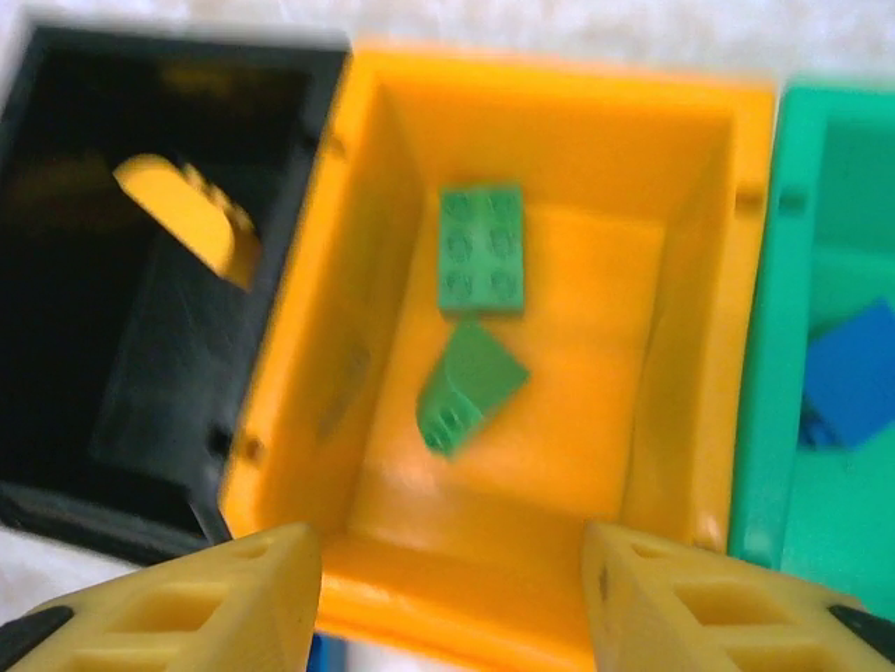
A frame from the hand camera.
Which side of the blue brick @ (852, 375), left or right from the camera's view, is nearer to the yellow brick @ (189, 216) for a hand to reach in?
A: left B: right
A
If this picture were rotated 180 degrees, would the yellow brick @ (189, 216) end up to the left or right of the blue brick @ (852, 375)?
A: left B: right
B
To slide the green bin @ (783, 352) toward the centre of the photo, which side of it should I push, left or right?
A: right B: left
A
